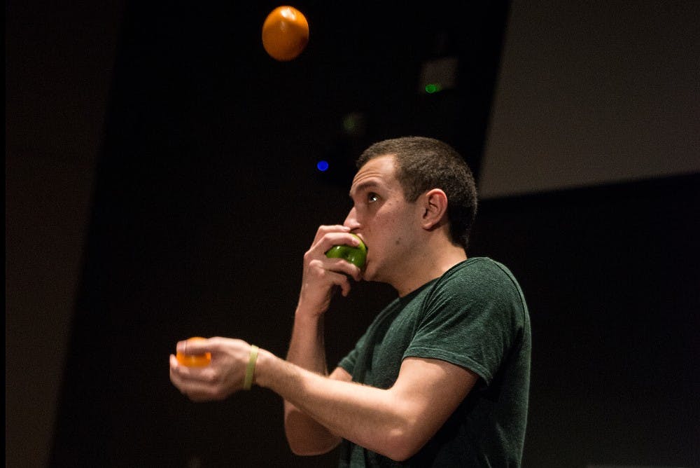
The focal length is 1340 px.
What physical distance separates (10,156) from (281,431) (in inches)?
63.3

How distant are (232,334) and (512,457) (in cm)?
302

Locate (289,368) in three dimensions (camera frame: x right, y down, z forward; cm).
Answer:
(-12, 27, 265)

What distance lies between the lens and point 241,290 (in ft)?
19.1

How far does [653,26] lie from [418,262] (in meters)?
1.47

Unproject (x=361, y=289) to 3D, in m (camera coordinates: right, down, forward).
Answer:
(0.05, 0.24, 5.88)

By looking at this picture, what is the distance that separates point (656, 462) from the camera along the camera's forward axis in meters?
3.92

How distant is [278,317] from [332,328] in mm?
251

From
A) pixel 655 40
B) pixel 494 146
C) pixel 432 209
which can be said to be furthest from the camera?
pixel 494 146

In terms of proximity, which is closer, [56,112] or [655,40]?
[655,40]

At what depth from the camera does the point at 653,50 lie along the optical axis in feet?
14.1

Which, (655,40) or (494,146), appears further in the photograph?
(494,146)

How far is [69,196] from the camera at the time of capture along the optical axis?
18.5 feet

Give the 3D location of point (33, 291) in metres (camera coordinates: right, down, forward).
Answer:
(-1.31, 0.24, 5.51)

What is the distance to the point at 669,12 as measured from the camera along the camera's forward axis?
4281 millimetres

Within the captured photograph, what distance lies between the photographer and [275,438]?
18.7 feet

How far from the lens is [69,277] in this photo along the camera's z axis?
5.63 meters

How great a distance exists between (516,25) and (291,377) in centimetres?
283

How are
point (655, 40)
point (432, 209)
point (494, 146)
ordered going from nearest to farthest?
point (432, 209) < point (655, 40) < point (494, 146)

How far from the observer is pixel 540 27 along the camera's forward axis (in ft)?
16.3

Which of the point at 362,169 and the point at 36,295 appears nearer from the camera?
the point at 362,169

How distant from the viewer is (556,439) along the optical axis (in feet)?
14.4

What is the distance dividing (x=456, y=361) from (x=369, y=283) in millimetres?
3332
